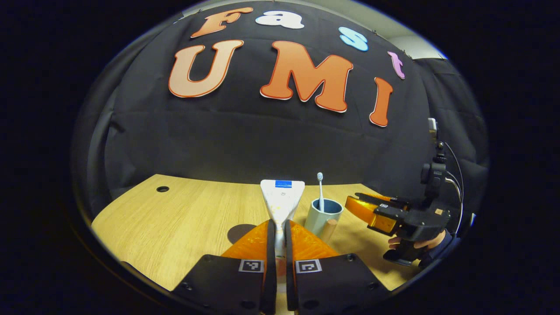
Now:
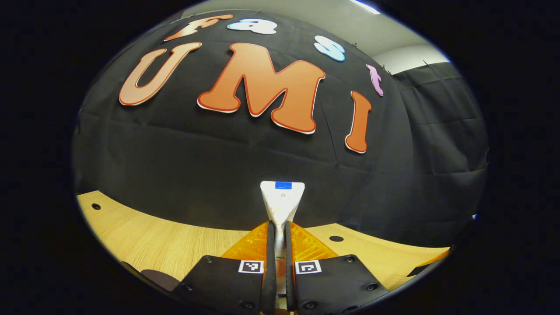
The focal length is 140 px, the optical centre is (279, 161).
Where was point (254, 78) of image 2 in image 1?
[300, 73]
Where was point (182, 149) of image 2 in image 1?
[252, 127]
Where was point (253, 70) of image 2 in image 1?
[298, 65]
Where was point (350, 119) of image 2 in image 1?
[374, 100]
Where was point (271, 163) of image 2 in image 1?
[316, 134]
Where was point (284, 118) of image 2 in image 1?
[324, 101]
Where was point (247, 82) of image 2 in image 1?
[295, 76]
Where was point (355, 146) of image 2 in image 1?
[377, 121]
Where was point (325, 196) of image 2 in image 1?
[353, 159]
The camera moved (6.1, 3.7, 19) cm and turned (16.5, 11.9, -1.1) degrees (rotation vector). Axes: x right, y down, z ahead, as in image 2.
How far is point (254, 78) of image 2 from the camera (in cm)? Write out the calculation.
Match in image 1: (300, 73)
Lens distortion: too large to triangulate
Depth by eye ≈ 37.2 cm
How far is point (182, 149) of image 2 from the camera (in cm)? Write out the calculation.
Match in image 1: (252, 127)
Lens distortion: too large to triangulate
Depth by eye ≈ 33.1 cm
